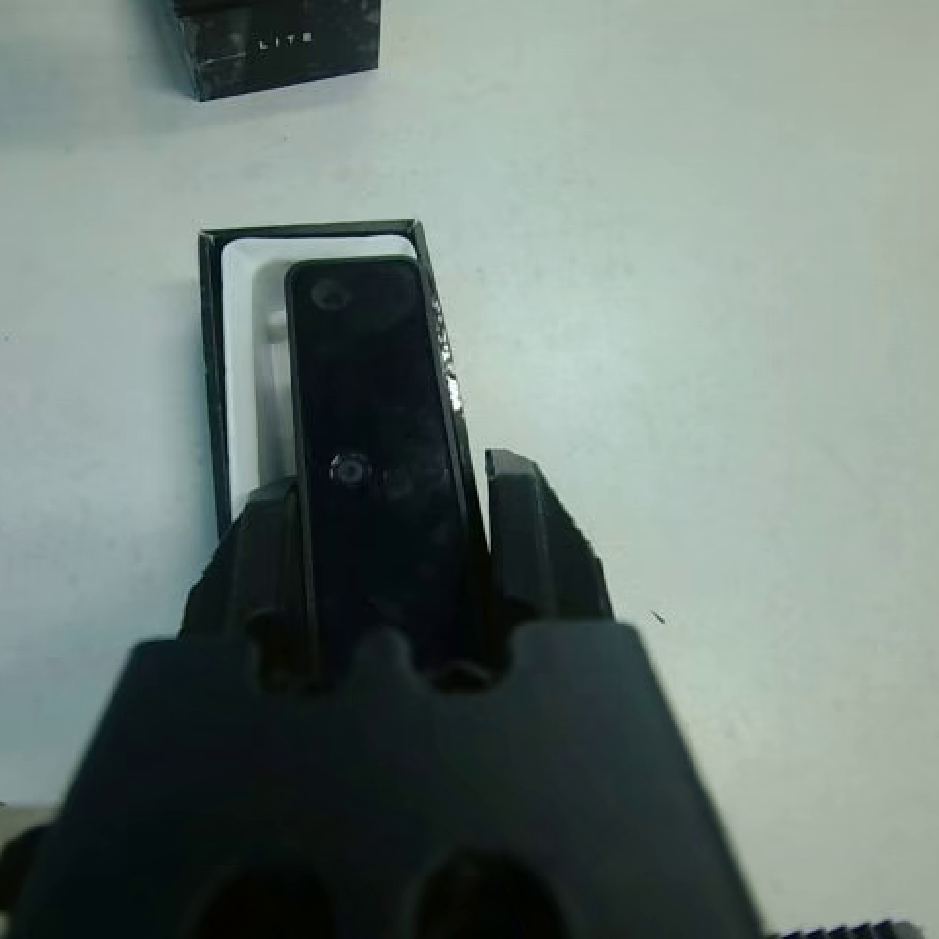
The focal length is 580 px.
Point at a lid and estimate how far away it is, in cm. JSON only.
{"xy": [280, 45], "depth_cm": 15.2}
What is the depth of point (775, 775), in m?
0.123
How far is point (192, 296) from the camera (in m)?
0.143
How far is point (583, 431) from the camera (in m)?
0.141
